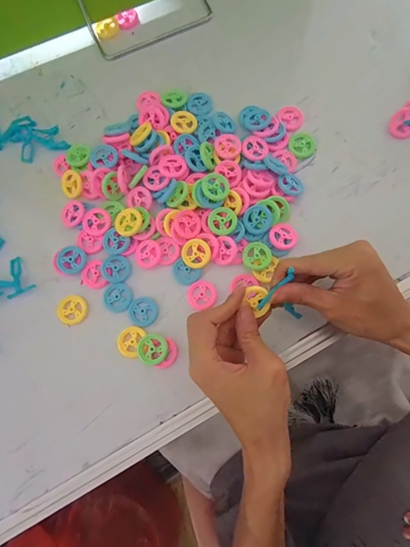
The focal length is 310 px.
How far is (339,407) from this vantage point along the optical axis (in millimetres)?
394

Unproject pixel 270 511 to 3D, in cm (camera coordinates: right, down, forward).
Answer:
(4.9, 18.0, 23.4)

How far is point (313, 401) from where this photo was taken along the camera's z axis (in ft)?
1.31

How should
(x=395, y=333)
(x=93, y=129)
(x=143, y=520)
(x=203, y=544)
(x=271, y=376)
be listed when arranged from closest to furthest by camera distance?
(x=271, y=376)
(x=395, y=333)
(x=93, y=129)
(x=203, y=544)
(x=143, y=520)

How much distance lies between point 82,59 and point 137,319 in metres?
0.33

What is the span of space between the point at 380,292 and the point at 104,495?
717 mm

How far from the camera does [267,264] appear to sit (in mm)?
316

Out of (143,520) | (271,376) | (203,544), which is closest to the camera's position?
(271,376)

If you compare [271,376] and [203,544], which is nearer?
[271,376]

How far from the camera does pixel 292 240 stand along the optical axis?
322 mm

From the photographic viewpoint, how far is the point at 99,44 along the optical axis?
38.4 centimetres

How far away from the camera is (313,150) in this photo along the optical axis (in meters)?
0.35

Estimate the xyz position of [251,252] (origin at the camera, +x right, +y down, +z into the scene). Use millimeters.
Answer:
(48, -22, 317)

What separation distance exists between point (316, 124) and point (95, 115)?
0.26 m

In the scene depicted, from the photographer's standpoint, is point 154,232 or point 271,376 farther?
point 154,232

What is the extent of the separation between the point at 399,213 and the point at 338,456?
0.27 metres

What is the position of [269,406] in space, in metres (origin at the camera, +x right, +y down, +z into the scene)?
(0.046, 0.096, 0.222)

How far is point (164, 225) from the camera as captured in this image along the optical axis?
0.32 metres

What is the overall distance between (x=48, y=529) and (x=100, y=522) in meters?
0.10

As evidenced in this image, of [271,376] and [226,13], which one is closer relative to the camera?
[271,376]

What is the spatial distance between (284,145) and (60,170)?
0.25 m

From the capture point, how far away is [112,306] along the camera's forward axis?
0.32 m

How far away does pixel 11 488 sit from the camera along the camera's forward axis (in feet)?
0.94
